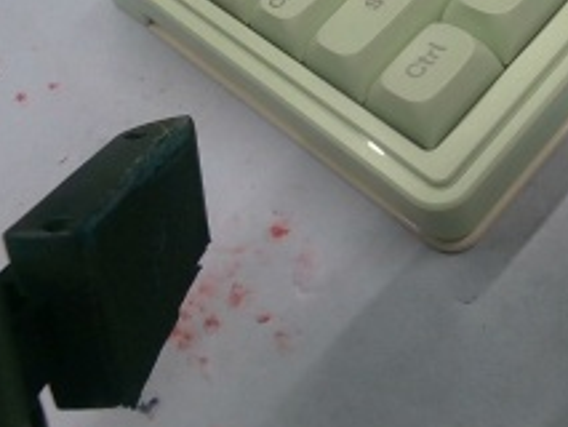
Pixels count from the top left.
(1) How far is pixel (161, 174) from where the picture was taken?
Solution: 92 millimetres, roughly.
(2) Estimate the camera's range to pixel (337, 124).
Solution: I'd estimate 118 millimetres.
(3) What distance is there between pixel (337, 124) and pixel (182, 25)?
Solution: They're about 53 millimetres apart.
